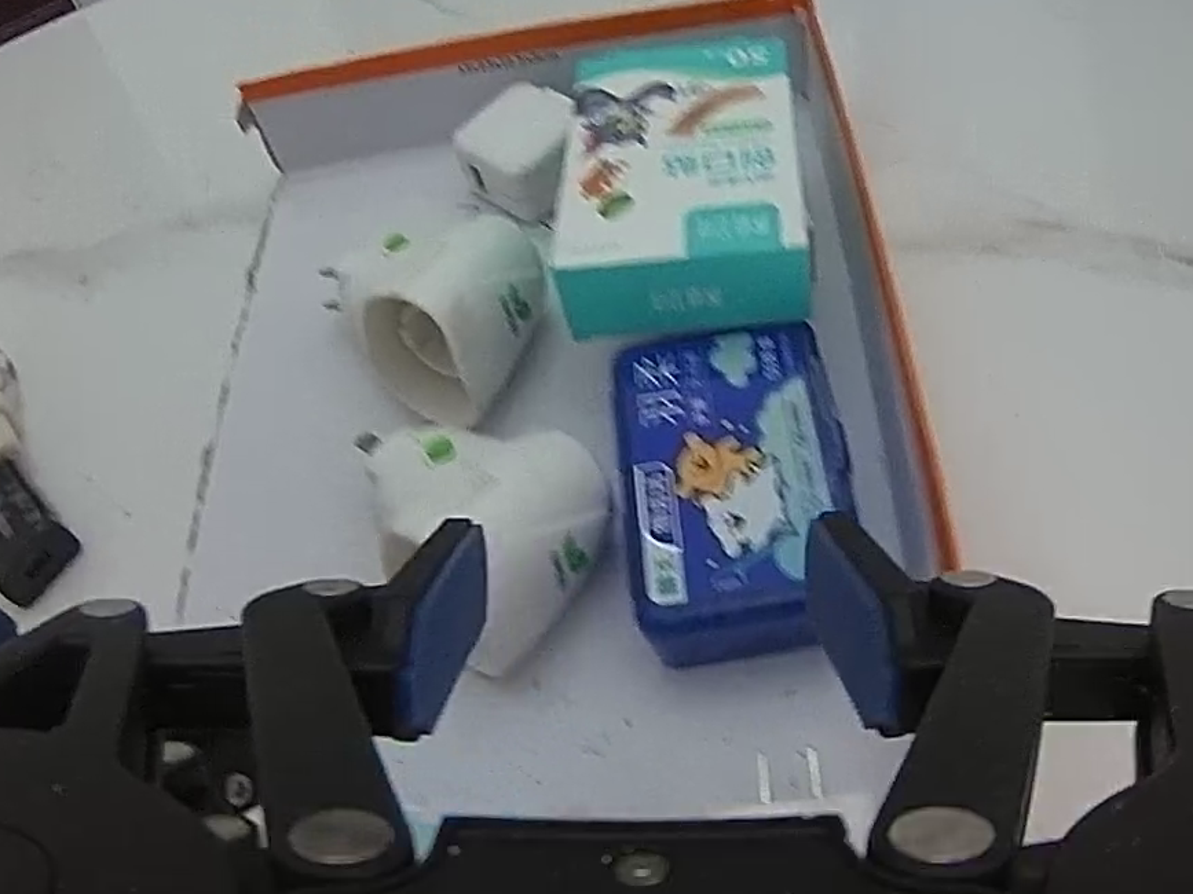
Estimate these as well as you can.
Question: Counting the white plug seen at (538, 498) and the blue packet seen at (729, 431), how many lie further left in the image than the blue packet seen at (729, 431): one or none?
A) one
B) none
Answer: A

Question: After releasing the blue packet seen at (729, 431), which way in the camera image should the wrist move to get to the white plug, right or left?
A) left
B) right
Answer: A

